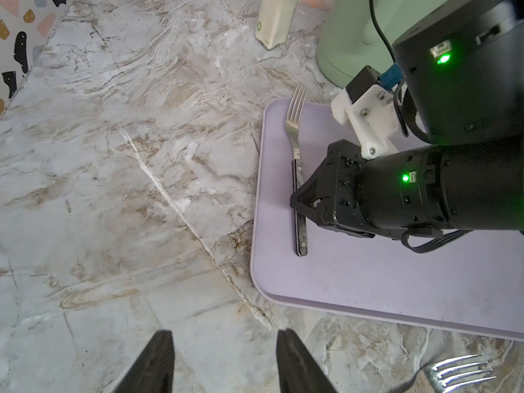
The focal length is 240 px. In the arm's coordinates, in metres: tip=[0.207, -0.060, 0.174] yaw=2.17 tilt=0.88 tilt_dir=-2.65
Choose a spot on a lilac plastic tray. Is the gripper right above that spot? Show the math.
Lilac plastic tray: at (487, 286)
Where the gripper would land: (209, 322)
Offset right in the image ≈ 0.327 m
Offset up in the image ≈ 0.032 m
Image right, in the arm's axes = (cos(yaw), sin(yaw)) = (cos(2.17), sin(2.17)) = (-0.564, 0.826)
Image up, in the arm's axes = (-sin(yaw), cos(yaw)) = (-0.826, -0.564)
Move = offset right * image right + offset up * image up = 0.327 * (-0.564, 0.826) + 0.032 * (-0.826, -0.564) = (-0.211, 0.252) m
New position = tip + move = (0.207, -0.060) + (-0.211, 0.252) = (-0.004, 0.192) m
Length of the move = sqrt((-0.211)^2 + 0.252^2) = 0.329 m
Lined up (within 0.02 m)? 0.329 >= 0.02, so no
